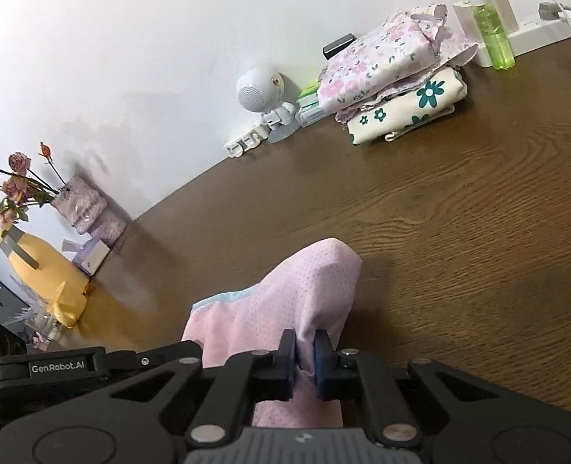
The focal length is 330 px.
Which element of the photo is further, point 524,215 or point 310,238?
point 310,238

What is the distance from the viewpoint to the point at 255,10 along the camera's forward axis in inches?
18.56

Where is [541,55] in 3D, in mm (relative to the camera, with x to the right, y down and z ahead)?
(318, -238, 279)

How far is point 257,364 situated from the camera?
9.1cm

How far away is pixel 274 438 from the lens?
53 millimetres

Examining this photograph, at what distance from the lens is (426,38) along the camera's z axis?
25.3cm

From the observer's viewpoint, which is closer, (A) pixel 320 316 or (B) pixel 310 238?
(A) pixel 320 316

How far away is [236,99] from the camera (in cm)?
60.8

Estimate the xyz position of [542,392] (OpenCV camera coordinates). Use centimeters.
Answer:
(12.3, 7.5, 10.8)

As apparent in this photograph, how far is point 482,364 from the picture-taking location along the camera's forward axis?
0.456 ft

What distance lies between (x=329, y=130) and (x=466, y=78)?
0.208m

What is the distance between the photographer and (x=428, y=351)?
0.165 meters

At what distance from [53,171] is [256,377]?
1020mm

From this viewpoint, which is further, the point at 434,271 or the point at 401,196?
the point at 401,196

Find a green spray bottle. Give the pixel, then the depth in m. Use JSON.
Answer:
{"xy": [492, 34], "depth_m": 0.284}

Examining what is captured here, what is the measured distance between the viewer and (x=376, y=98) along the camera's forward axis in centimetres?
32.2

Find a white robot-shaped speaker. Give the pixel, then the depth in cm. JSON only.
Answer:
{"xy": [261, 96], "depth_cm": 51.6}

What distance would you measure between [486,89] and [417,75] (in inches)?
3.69

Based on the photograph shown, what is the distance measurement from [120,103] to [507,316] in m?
0.808
